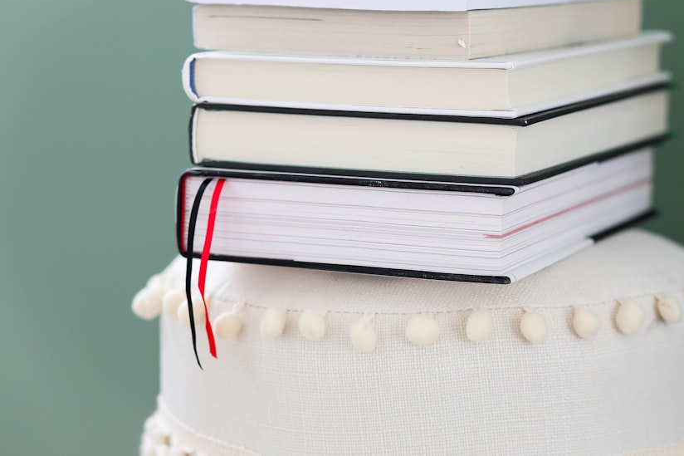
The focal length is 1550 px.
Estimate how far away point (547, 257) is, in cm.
70.9
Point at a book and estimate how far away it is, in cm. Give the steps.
Position in the image: (427, 78)
Opposite edges: (185, 85), (666, 75)
Size in pixels = sqrt((666 - 185)^2 + (85 - 75)^2) = 481 px
True size: about 21.4 cm
Depth = focal length * true size / size in pixels = 1550 * 21.4 / 481 = 69.0 cm
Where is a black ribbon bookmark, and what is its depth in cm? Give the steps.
Position in the image: (191, 261)
Opposite edges: (199, 367), (202, 181)
Size in pixels = sqrt((202 - 199)^2 + (367 - 181)^2) = 186 px
True size: about 8.4 cm
Depth = focal length * true size / size in pixels = 1550 * 8.4 / 186 = 70.0 cm
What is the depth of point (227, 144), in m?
0.71
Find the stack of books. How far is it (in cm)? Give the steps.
Position in the image: (419, 100)
Opposite edges: (190, 120), (668, 80)
Size in pixels = sqrt((668 - 190)^2 + (120 - 80)^2) = 480 px
True size: about 21.3 cm
Depth = focal length * true size / size in pixels = 1550 * 21.3 / 480 = 68.8 cm
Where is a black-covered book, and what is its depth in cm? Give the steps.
Position in the image: (426, 138)
Opposite edges: (193, 144), (665, 131)
Size in pixels = sqrt((665 - 193)^2 + (144 - 131)^2) = 472 px
True size: about 21.0 cm
Depth = focal length * true size / size in pixels = 1550 * 21.0 / 472 = 69.0 cm
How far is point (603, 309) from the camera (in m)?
0.69
